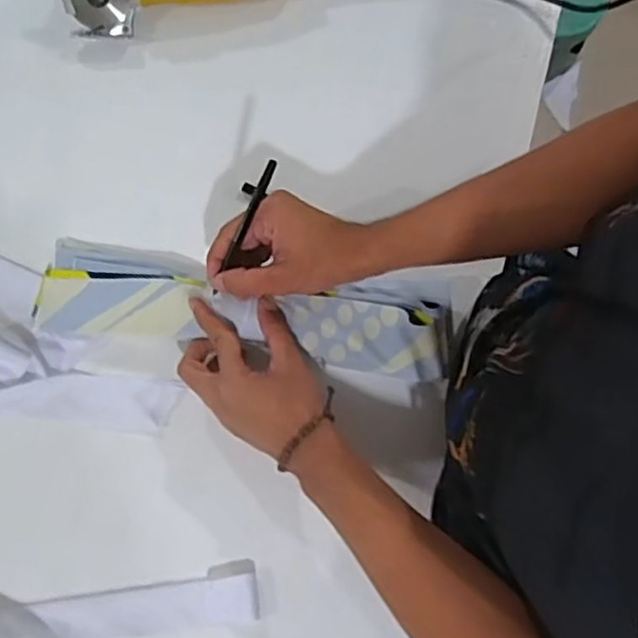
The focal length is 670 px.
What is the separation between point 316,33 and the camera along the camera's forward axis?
0.676 meters

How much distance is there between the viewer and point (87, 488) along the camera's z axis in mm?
561

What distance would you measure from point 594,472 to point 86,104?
547mm

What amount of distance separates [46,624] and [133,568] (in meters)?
0.077

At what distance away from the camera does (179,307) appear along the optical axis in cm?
56.5

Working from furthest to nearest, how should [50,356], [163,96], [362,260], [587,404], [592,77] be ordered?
[592,77]
[163,96]
[50,356]
[362,260]
[587,404]

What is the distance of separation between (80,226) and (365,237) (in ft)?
0.911

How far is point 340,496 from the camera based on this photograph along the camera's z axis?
48.0 centimetres

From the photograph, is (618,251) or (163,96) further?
(163,96)

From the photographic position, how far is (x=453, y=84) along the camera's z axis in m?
0.681

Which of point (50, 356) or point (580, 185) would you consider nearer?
point (580, 185)

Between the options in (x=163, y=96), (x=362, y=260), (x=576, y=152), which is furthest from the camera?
(x=163, y=96)

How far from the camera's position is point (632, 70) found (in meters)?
1.494

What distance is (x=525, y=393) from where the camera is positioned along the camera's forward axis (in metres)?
0.429

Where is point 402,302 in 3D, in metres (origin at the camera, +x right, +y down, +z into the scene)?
(0.069, -0.016, 0.587)

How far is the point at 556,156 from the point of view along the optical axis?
0.470m

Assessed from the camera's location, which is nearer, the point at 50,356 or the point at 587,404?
the point at 587,404

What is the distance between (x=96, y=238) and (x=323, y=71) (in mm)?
285

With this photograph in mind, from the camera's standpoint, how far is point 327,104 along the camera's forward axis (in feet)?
2.163

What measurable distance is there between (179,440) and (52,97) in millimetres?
367

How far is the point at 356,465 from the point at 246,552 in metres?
0.138

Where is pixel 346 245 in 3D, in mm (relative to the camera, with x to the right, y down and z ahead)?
(20, -57, 511)

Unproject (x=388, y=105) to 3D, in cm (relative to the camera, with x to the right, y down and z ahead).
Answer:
(6.9, -21.5, 66.7)
